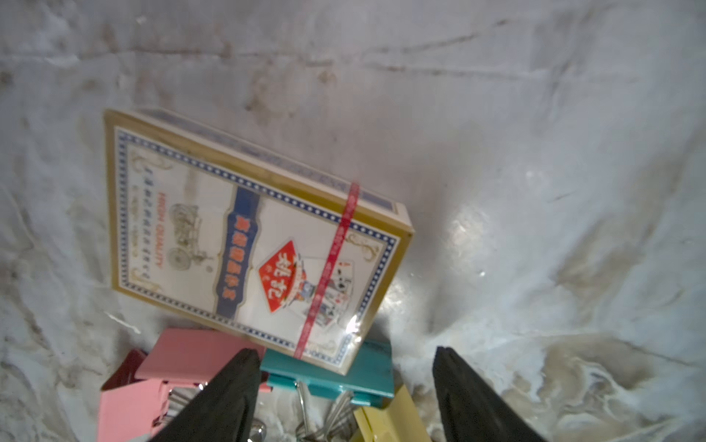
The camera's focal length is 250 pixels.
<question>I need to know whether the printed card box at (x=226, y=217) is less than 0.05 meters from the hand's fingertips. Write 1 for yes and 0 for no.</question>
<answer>0</answer>
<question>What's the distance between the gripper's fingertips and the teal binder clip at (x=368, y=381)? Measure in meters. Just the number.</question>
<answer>0.010</answer>
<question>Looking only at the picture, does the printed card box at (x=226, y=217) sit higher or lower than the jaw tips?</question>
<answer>higher</answer>
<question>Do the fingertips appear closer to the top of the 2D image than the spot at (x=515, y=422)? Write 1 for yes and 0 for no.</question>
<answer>1</answer>
